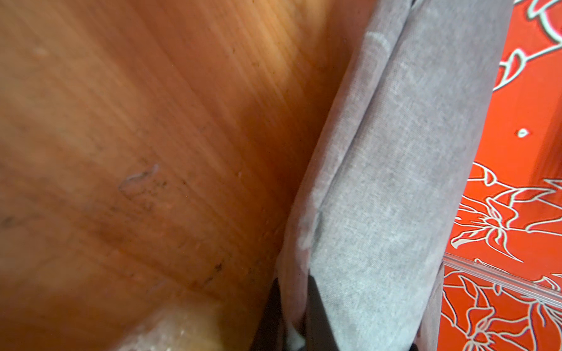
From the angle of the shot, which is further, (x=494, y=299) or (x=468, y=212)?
(x=494, y=299)

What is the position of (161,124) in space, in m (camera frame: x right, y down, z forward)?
(-0.038, -0.015, 0.069)

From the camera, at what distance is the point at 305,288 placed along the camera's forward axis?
0.263 ft

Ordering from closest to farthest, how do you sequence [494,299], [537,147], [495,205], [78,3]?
[78,3], [537,147], [495,205], [494,299]

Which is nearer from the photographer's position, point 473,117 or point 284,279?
point 284,279

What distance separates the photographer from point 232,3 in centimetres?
7.9

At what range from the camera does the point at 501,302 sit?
671 millimetres

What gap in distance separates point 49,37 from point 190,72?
0.032m

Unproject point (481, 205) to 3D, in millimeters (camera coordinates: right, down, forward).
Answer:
(556, 78, 561)

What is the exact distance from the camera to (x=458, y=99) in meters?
0.099

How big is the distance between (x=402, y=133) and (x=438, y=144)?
0.027m

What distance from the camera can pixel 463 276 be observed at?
2.477 feet

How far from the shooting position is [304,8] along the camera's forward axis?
0.341 feet

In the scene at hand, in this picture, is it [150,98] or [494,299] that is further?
[494,299]

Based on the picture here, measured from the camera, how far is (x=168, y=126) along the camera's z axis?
0.071 metres

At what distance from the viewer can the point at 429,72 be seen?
3.42 inches

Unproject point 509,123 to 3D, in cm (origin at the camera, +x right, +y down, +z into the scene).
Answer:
(45.2, -9.7, 39.4)

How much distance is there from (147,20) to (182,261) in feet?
0.247

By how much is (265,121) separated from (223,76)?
0.026 m

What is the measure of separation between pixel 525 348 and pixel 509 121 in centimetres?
65.8

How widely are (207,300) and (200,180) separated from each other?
0.161ft

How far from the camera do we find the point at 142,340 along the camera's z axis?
0.248ft

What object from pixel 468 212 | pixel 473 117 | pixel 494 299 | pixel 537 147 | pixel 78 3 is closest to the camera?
pixel 78 3
